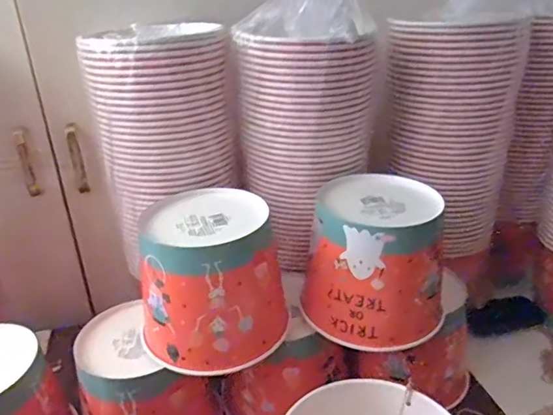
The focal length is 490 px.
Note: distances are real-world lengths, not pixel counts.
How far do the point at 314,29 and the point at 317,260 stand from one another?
0.235 meters

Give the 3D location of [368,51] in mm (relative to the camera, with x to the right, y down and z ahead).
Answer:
(100, -170, 532)

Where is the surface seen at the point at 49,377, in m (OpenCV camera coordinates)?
(-0.253, 0.189, 0.544)

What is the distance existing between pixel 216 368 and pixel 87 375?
0.448 ft

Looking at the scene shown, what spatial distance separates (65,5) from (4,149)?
0.236 metres

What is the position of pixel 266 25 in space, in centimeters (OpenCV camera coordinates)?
(-1.1, -19.8, 53.1)

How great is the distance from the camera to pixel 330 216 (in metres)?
0.487

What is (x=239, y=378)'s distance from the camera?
565 millimetres

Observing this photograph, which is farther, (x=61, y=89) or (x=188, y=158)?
(x=61, y=89)

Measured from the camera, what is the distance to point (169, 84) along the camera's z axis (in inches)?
20.62

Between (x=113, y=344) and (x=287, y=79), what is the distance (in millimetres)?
349

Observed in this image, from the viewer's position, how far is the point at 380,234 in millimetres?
461

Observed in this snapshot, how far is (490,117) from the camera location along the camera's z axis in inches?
23.68

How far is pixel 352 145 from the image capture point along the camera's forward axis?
564 millimetres

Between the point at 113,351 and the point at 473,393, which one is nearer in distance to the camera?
the point at 113,351

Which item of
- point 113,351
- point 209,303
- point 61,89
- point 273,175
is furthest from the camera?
point 61,89

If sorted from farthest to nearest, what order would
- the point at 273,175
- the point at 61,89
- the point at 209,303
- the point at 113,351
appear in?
the point at 61,89, the point at 273,175, the point at 113,351, the point at 209,303

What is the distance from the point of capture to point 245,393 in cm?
56.8

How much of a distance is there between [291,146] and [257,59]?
104 mm

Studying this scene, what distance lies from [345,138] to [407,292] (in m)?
0.186

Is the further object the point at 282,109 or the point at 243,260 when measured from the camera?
the point at 282,109

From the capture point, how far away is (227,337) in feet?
1.566

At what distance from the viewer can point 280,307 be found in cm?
51.2
